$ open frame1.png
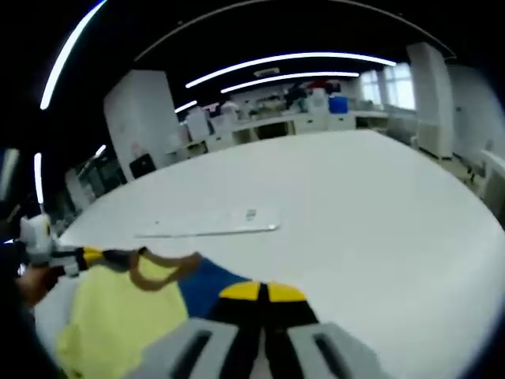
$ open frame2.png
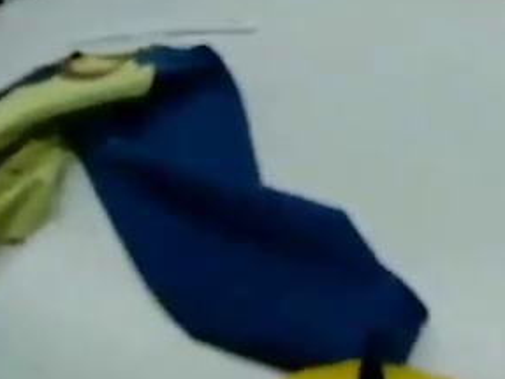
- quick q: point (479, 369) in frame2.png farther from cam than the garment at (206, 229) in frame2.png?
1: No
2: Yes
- 1
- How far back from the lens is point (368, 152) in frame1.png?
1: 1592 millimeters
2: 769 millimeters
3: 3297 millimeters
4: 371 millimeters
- 4
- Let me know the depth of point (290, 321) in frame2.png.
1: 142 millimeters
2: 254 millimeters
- 1
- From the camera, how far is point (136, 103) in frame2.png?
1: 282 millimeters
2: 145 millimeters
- 1
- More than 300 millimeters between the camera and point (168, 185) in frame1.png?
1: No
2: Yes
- 2
